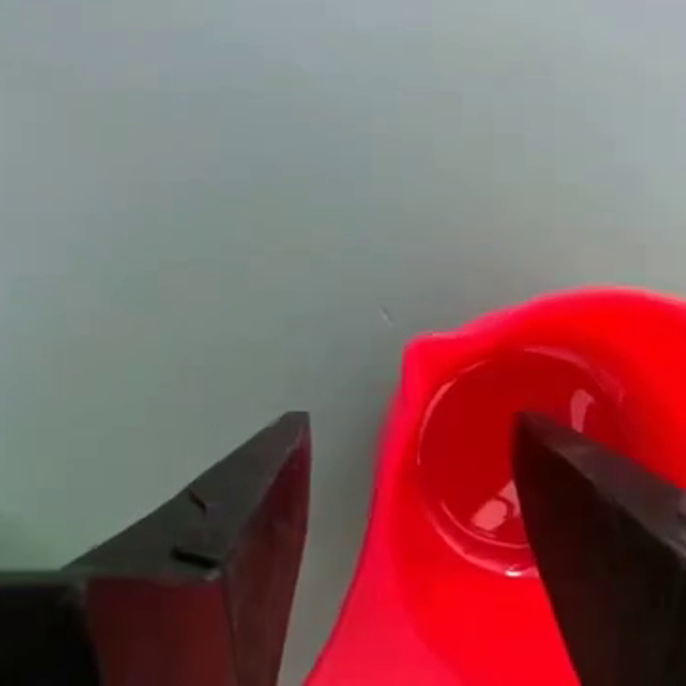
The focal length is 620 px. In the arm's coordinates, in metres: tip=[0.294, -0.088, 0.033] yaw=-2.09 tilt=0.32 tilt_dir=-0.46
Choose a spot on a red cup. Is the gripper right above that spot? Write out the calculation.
Red cup: pixel (669, 374)
Going straight down, the gripper lands at: (419, 417)
Error right in the picture ≈ 0.055 m
Error up in the picture ≈ 0.010 m
Picture right, in the arm's axes = (cos(yaw), sin(yaw)) = (cos(-2.09), sin(-2.09)) = (-0.496, -0.868)
Picture up, in the arm's axes = (-sin(yaw), cos(yaw)) = (0.868, -0.496)
Move = error right × picture right + error up × picture up = 0.055 × (-0.496, -0.868) + 0.010 × (0.868, -0.496) = (-0.019, -0.053) m
Goal = tip + move = (0.294, -0.088) + (-0.019, -0.053) = (0.275, -0.141) m
Length of the move = √((-0.019)² + (-0.053)²) = 0.056 m
Lined up (within 0.02 m)? 0.056 ≥ 0.02, so no
